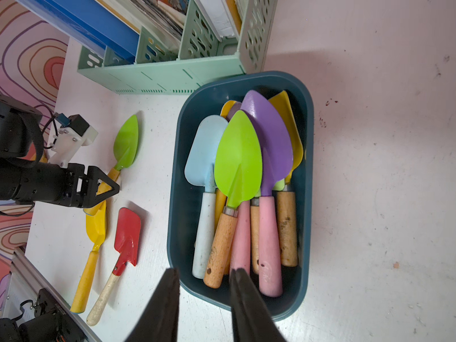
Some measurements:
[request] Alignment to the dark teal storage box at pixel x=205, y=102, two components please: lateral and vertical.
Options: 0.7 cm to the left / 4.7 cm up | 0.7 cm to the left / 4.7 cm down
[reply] 0.7 cm to the left / 4.7 cm up
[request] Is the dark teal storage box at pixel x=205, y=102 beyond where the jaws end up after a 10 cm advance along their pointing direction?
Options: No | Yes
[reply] Yes
